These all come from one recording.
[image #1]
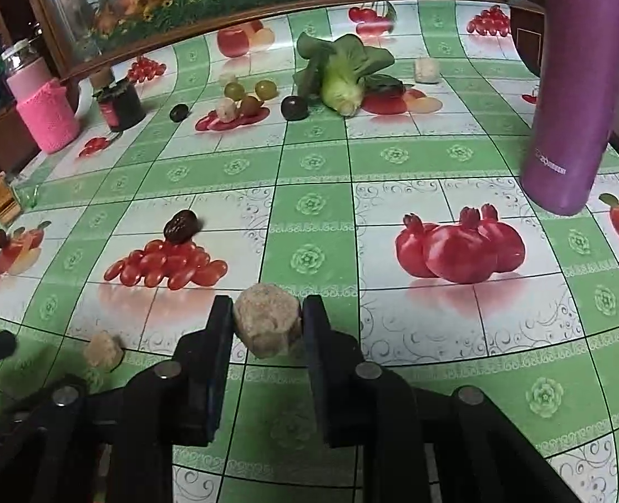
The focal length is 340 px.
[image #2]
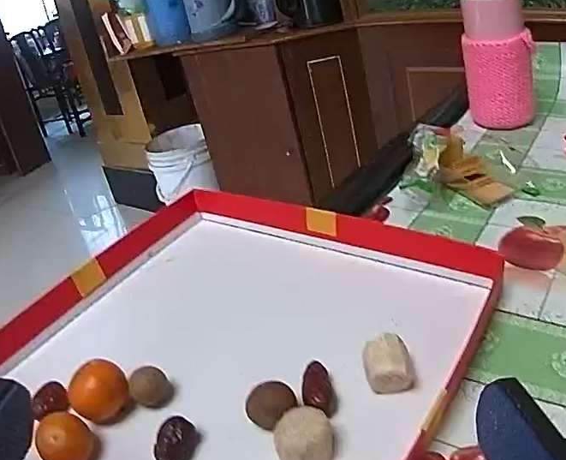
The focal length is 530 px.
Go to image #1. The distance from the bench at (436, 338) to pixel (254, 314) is 10.0 cm.
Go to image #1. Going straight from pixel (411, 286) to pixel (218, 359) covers 13.1 cm.
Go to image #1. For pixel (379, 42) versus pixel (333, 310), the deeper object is pixel (379, 42).
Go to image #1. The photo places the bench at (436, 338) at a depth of 16.4 cm.
